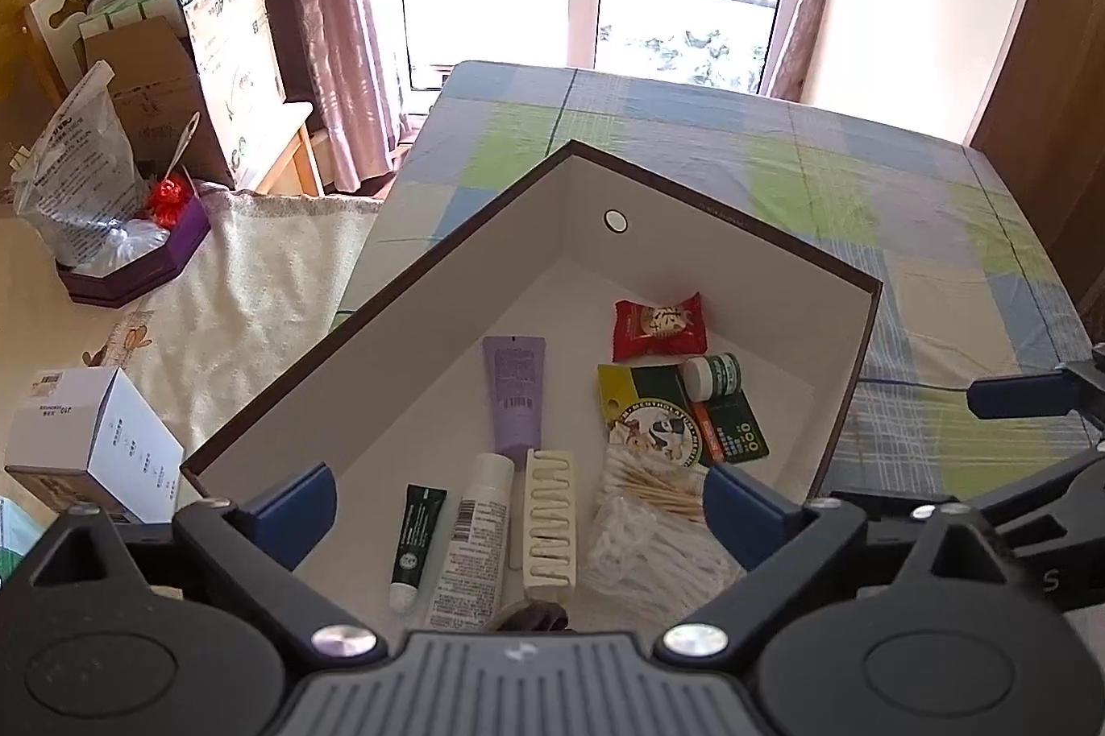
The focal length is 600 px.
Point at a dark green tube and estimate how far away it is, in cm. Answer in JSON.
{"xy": [417, 539], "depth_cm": 33.8}
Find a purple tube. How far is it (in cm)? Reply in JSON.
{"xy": [515, 386], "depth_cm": 40.1}
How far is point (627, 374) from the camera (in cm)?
43.0
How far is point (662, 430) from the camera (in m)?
0.404
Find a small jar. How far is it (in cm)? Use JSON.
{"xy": [710, 378], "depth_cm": 40.2}
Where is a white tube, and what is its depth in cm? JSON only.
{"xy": [475, 539], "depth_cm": 32.9}
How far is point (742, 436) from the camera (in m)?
0.399
